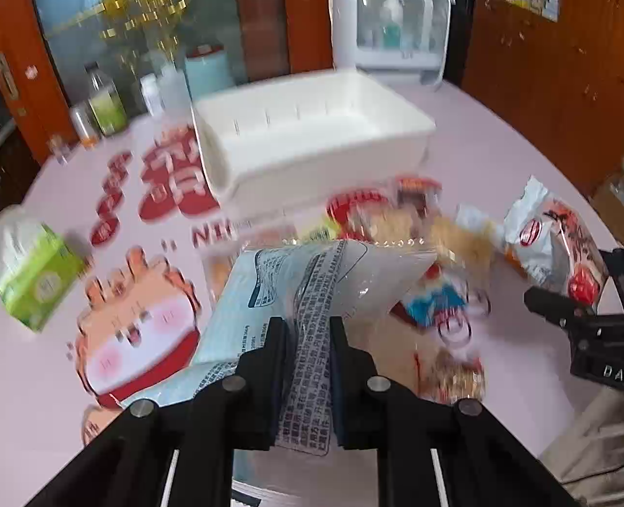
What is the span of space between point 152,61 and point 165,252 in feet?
1.80

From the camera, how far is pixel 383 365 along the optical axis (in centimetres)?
25.0

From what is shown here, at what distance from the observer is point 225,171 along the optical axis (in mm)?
429

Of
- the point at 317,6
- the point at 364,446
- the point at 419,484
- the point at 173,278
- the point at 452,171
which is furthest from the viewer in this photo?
the point at 317,6

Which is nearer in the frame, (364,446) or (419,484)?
(419,484)

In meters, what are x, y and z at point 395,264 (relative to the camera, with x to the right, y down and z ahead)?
(0.041, 0.005, 0.143)

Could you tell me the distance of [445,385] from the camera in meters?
0.22

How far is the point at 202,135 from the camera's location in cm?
40.1

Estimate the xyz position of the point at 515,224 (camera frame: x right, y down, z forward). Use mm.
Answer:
(121, -17, 148)

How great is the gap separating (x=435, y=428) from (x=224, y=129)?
53.6cm

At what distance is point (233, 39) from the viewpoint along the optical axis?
59.0 centimetres

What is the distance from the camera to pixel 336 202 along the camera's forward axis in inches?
15.52

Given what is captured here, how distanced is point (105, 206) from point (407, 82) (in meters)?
0.69

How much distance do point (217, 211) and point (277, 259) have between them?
0.903ft

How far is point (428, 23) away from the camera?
0.48 m

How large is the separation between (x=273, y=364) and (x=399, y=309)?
0.749ft

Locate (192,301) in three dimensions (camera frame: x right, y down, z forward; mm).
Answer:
(-132, 54, 309)

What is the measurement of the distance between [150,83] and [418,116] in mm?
560

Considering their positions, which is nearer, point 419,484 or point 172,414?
point 419,484

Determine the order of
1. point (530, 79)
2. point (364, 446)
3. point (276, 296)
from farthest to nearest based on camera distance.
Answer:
point (530, 79), point (276, 296), point (364, 446)

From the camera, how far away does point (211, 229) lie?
371 mm

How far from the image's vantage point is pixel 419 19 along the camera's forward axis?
0.48m

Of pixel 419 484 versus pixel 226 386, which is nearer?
pixel 419 484
